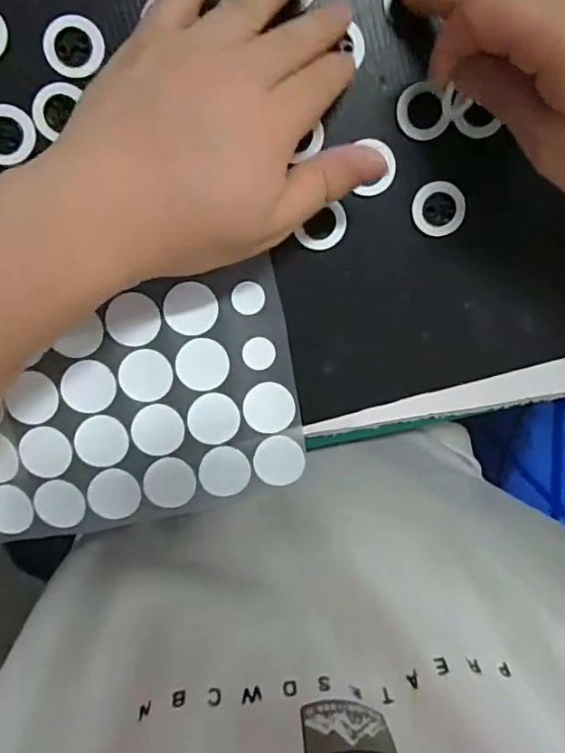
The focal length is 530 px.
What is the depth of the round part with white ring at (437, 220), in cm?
28.4
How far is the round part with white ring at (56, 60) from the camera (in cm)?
25.7
